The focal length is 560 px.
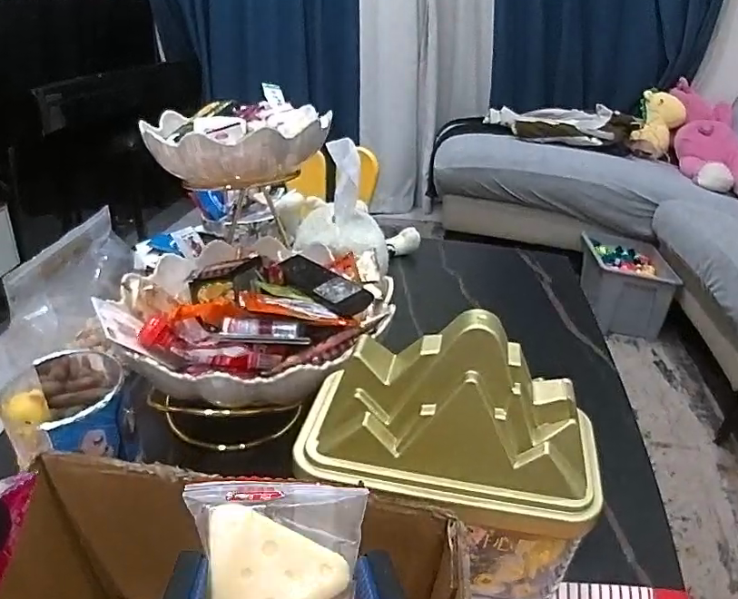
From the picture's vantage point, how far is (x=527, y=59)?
2.30 meters

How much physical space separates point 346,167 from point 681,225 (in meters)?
1.15

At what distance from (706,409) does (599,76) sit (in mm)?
1647

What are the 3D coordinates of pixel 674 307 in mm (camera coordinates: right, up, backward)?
(981, 22, -1607)

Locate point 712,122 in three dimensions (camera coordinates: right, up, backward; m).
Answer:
(1.393, 0.777, -1.885)

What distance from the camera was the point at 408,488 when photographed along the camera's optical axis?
32.3 cm

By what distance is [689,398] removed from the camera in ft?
4.27

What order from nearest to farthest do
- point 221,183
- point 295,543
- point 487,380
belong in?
1. point 295,543
2. point 487,380
3. point 221,183

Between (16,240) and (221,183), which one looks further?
(16,240)

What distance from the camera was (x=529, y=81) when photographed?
7.659 feet

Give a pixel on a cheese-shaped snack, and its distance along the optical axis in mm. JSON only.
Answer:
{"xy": [275, 572], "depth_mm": 106}

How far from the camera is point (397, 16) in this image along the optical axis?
220.0 centimetres

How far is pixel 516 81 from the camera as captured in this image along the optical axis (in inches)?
92.28

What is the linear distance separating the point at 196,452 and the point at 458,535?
32.3 cm

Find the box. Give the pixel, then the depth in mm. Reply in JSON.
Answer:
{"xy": [103, 526], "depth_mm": 280}

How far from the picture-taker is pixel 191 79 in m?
2.34

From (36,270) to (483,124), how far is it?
190.8cm

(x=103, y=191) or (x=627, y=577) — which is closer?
(x=627, y=577)

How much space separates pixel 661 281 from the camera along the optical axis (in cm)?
146.5
